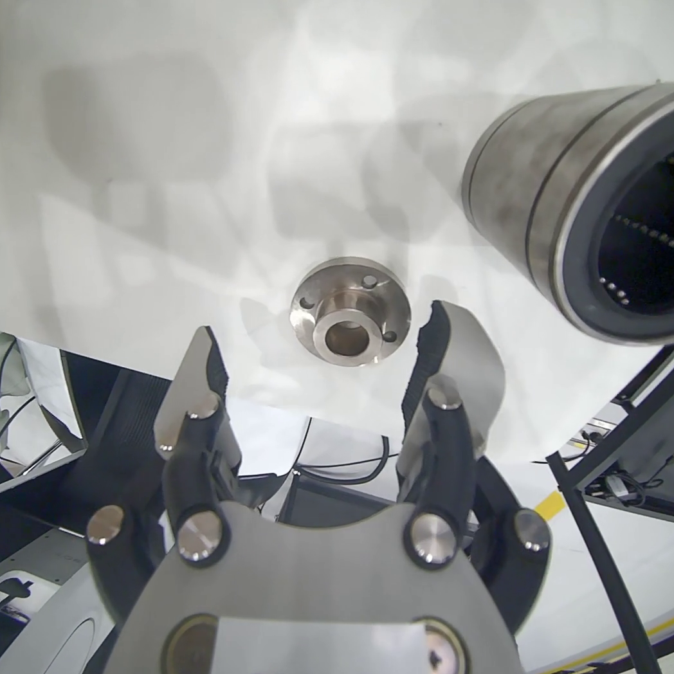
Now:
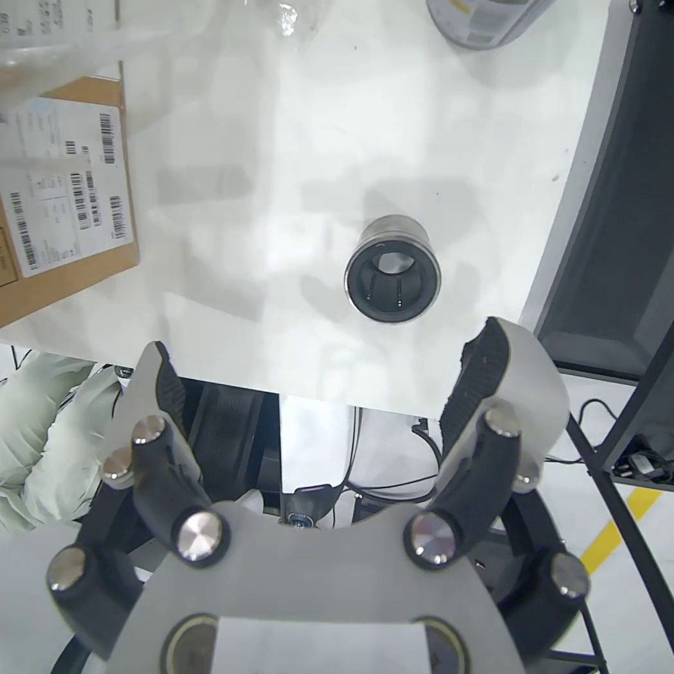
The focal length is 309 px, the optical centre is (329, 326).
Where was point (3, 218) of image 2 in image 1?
out of view
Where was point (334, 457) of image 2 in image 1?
[284, 447]
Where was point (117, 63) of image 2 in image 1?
out of view
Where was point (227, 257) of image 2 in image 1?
[178, 134]
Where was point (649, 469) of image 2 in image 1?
[624, 492]
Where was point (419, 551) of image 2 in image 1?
on the gripper
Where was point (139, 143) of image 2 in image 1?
out of view
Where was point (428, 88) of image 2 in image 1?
out of view
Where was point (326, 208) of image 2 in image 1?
[425, 53]
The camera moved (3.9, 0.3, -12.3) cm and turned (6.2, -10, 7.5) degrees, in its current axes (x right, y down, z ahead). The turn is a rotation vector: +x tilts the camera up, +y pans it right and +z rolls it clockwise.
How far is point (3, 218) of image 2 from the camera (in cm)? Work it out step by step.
Match in image 1: out of view, so can't triangulate
Estimated depth ≈ 15.8 cm
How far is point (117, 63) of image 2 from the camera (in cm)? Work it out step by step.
Match in image 1: out of view, so can't triangulate
Estimated depth ≈ 20.0 cm
